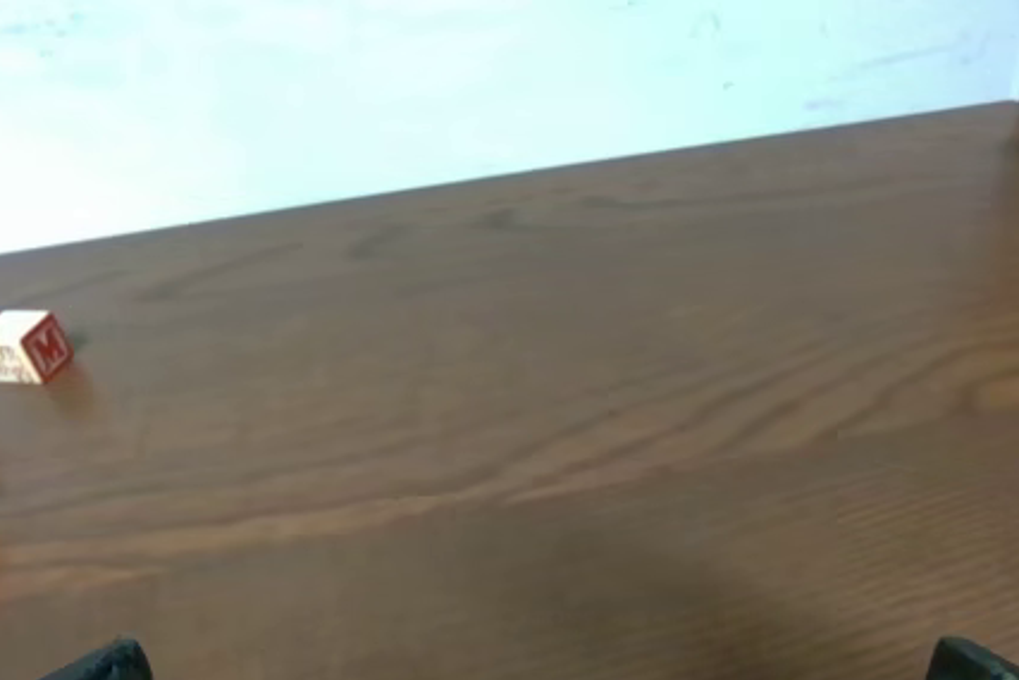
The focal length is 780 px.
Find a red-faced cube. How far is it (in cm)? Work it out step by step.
Position in the image: (20, 344)
Edges: (2, 311), (44, 381)
Span in the image = sqrt((44 - 2)^2 + (381 - 311)^2) = 82 px
Real span: about 4.4 cm
Distance = focal length * real span / span in the image = 780 * 4.4 / 82 = 41.9 cm
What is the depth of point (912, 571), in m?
0.288
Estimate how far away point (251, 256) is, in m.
0.523
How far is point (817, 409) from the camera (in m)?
0.363
